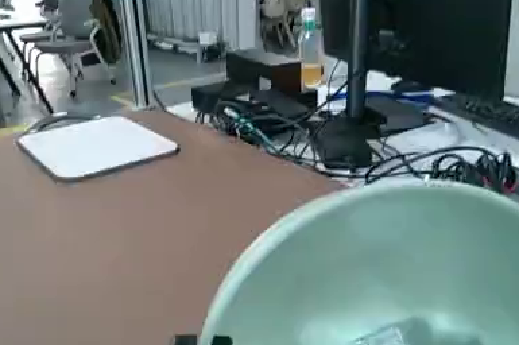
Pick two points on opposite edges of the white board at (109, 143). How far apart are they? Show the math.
Physical size ≈ 24.2 cm
Edges: (37, 160), (156, 133)
Size in pixels = sqrt((156 - 37)^2 + (160 - 133)^2) = 122 px
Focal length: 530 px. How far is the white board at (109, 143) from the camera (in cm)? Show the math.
Depth = focal length * physical size / size in pixels = 530 * 24.2 / 122 = 105.1 cm
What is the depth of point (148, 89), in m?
1.283
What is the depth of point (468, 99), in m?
1.140
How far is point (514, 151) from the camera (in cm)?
92.0
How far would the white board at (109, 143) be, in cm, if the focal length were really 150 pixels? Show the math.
Depth = focal length * physical size / size in pixels = 150 * 24.2 / 122 = 29.8 cm
